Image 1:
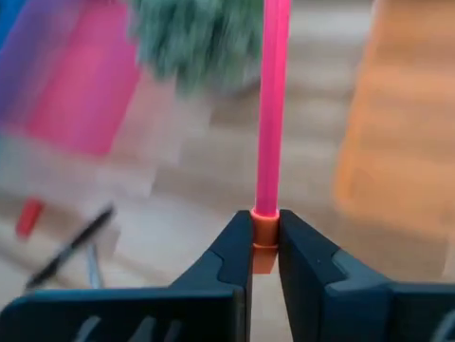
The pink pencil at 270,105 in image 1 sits 88 mm from the camera.
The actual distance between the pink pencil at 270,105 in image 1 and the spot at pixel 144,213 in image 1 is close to 287 mm.
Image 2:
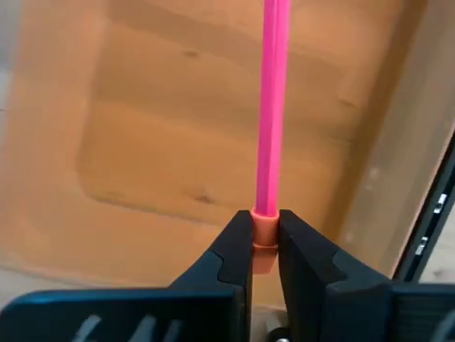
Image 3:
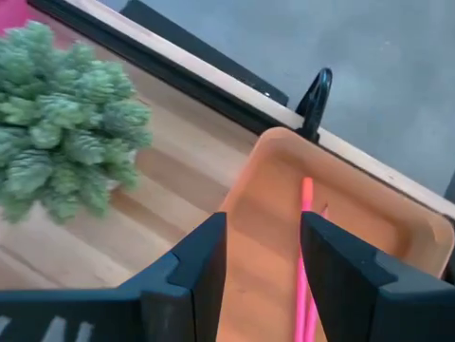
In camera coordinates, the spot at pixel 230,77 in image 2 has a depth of 183 mm.
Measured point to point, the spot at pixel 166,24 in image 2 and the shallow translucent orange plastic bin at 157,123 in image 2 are 56 mm apart.
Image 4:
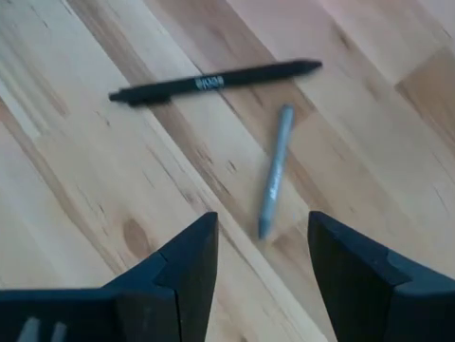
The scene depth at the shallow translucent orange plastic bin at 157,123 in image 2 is 186 mm.
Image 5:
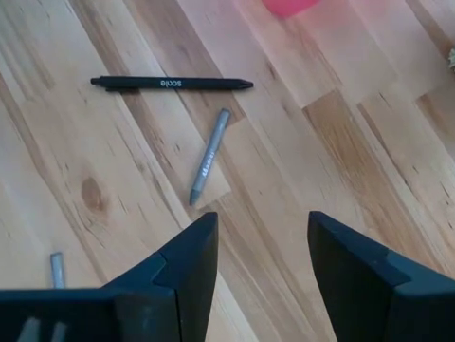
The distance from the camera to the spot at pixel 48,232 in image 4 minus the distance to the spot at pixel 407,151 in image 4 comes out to 48 mm.
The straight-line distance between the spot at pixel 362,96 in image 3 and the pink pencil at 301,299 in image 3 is 1157 mm.
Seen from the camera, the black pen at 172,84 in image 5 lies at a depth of 274 mm.
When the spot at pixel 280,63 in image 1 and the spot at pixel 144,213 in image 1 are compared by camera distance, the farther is the spot at pixel 144,213 in image 1.
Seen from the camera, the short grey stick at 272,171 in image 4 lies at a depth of 199 mm.
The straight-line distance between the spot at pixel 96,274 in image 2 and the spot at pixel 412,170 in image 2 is 207 mm.
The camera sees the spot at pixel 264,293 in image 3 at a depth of 302 mm.
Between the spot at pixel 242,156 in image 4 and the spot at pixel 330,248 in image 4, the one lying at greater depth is the spot at pixel 242,156 in image 4.
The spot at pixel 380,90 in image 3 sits 1258 mm from the camera.
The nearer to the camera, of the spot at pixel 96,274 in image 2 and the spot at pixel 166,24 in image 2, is the spot at pixel 166,24 in image 2.
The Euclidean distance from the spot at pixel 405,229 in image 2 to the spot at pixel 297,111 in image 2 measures 92 mm.
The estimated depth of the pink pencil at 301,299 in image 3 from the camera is 296 mm.
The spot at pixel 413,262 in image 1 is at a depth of 244 mm.
